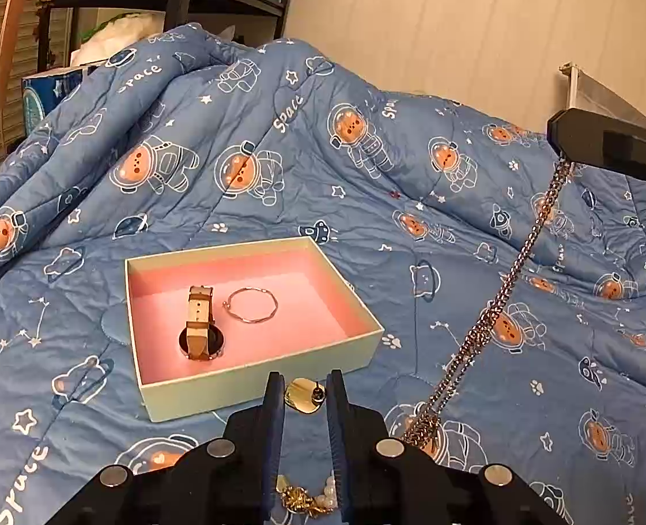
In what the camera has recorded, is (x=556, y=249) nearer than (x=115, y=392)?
No

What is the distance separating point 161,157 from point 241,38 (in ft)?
3.818

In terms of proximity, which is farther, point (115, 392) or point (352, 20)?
point (352, 20)

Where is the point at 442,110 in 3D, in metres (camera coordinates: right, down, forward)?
(0.244, -0.311, 0.645)

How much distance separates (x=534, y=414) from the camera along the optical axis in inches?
11.90

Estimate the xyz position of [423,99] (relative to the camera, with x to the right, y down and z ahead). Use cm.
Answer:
(20.8, -33.9, 65.7)

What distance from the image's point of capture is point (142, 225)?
0.413 meters

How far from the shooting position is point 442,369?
339mm

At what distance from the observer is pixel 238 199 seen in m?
0.467

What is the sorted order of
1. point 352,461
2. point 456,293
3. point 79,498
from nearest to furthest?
point 79,498 → point 352,461 → point 456,293

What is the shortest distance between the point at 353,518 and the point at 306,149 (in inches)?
20.41

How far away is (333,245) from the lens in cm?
47.6

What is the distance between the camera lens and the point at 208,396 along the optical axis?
23.1cm

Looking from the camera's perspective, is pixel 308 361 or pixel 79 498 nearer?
pixel 79 498

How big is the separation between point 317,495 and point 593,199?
0.874 m

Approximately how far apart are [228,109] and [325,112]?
159 mm

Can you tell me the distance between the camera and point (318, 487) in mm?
210

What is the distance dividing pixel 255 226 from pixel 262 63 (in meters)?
0.251

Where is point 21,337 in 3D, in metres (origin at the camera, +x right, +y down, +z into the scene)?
(-0.274, 0.062, 0.228)

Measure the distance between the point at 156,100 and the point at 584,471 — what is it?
0.720 meters

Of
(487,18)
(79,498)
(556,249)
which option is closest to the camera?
(79,498)

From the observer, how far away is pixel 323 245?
0.472m

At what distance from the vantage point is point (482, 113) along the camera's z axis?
2.376ft
